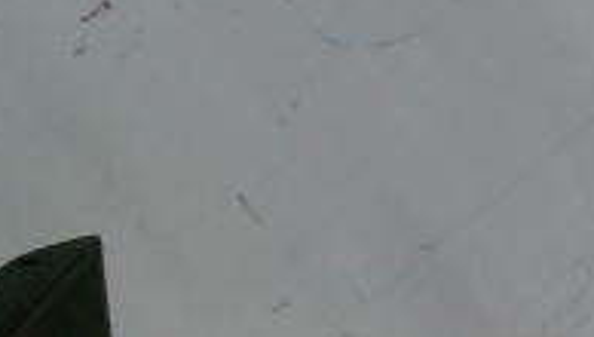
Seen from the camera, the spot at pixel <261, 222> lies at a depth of 264 mm.
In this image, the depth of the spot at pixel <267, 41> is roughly 268 mm.
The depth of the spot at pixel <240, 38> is 268 mm.
